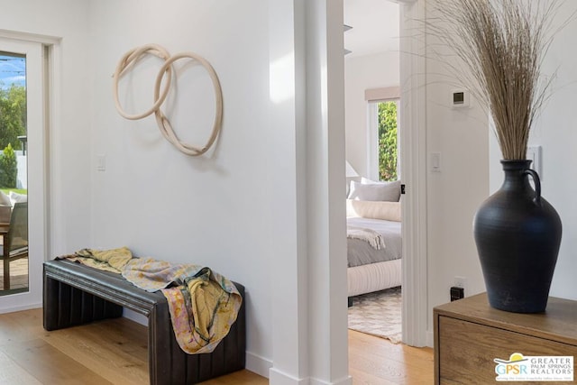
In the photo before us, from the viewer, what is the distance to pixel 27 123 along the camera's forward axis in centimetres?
418

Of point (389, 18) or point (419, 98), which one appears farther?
point (389, 18)

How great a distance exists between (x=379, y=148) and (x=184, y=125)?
4299mm

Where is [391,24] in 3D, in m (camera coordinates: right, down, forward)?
(0.99, -1.61, 5.48)

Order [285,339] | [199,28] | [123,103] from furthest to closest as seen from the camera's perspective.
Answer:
[123,103], [199,28], [285,339]

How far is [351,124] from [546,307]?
5928 mm

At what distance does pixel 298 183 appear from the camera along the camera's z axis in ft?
8.23

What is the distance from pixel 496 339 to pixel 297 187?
1.21 meters

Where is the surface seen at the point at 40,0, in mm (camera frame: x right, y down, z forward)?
(-1785, -1380, 4094)

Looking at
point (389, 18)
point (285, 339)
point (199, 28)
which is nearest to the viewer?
point (285, 339)

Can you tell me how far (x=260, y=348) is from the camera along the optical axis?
9.36 feet

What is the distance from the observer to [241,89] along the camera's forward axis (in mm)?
2893

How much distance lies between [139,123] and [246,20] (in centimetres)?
122

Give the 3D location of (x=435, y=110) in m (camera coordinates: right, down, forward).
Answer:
(0.81, -0.46, 3.16)

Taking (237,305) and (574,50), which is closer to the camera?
(574,50)

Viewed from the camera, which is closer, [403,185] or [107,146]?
[403,185]

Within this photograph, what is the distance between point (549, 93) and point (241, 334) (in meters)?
1.87

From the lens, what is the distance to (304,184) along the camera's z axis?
8.31 ft

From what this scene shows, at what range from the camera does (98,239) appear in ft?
14.0

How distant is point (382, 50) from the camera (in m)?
6.90

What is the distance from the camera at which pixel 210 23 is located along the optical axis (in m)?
3.08

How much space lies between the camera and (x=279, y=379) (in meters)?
2.60

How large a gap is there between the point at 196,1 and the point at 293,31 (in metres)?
0.96
